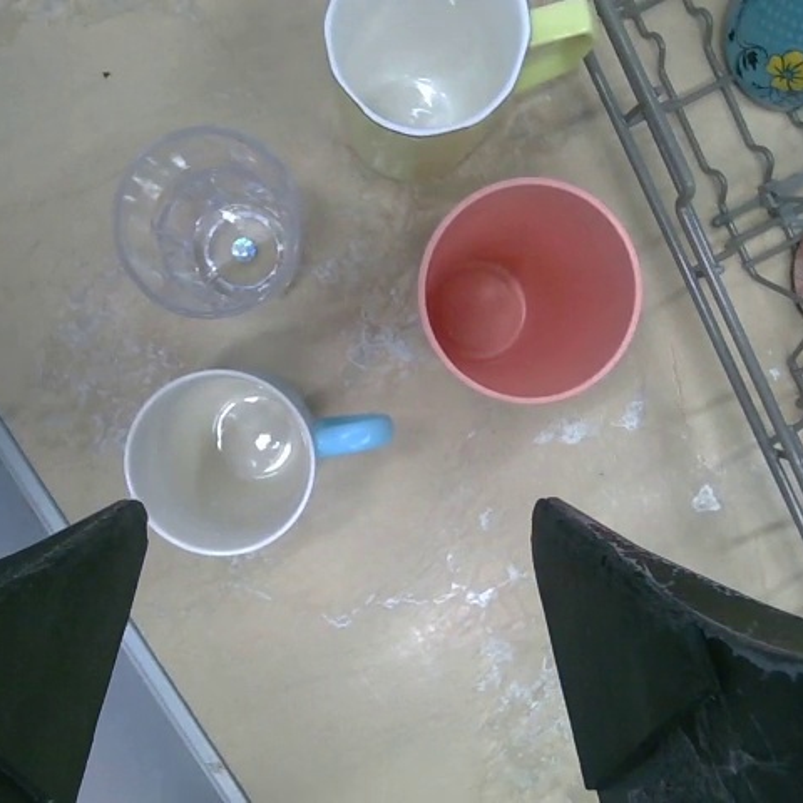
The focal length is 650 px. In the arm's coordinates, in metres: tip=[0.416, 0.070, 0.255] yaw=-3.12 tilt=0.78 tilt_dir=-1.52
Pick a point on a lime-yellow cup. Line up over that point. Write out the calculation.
Lime-yellow cup: pixel (425, 71)
Spot straight below the gripper: (360, 448)
Offset right in the image ≈ 0.032 m
Offset up in the image ≈ 0.203 m
Image right, in the arm's axes = (cos(yaw), sin(yaw)) = (cos(-3.12), sin(-3.12)) = (-1.000, -0.022)
Image up, in the arm's axes = (-sin(yaw), cos(yaw)) = (0.022, -1.000)
Move = offset right × image right + offset up × image up = 0.032 × (-1.000, -0.022) + 0.203 × (0.022, -1.000) = (-0.028, -0.204) m
Goal = tip + move = (0.416, 0.070) + (-0.028, -0.204) = (0.388, -0.134) m
Distance to move = √((-0.028)² + (-0.204)²) = 0.206 m
Lined up before the move (within 0.02 m)? 0.206 ≥ 0.02, so no
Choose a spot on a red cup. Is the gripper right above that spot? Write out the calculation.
Red cup: pixel (529, 291)
Spot straight below the gripper: (360, 448)
Offset right in the image ≈ 0.092 m
Offset up in the image ≈ 0.080 m
Image right, in the arm's axes = (cos(yaw), sin(yaw)) = (cos(-3.12), sin(-3.12)) = (-1.000, -0.022)
Image up, in the arm's axes = (-sin(yaw), cos(yaw)) = (0.022, -1.000)
Move = offset right × image right + offset up × image up = 0.092 × (-1.000, -0.022) + 0.080 × (0.022, -1.000) = (-0.090, -0.082) m
Goal = tip + move = (0.416, 0.070) + (-0.090, -0.082) = (0.326, -0.012) m
Distance to move = √((-0.090)² + (-0.082)²) = 0.122 m
Lined up (within 0.02 m)? 0.122 ≥ 0.02, so no
